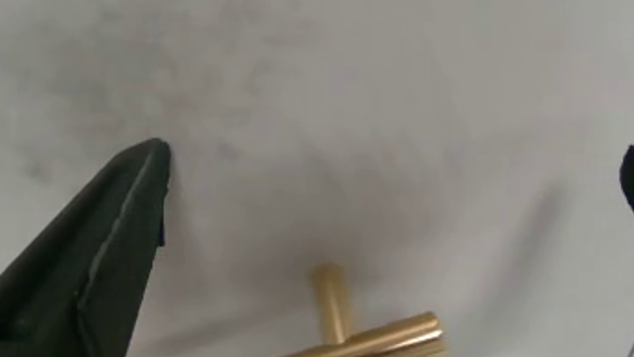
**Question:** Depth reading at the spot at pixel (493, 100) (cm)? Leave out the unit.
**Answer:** 23.1

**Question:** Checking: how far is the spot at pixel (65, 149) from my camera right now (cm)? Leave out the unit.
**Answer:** 20.5

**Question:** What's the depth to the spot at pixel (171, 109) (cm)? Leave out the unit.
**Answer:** 19.9

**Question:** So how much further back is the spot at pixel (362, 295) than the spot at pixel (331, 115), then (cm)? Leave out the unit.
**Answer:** 8.8

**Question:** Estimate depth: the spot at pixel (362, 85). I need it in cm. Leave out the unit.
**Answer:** 21.2

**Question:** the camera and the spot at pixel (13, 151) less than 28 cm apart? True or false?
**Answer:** true

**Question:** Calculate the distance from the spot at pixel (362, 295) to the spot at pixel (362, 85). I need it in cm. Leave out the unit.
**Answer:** 13.3

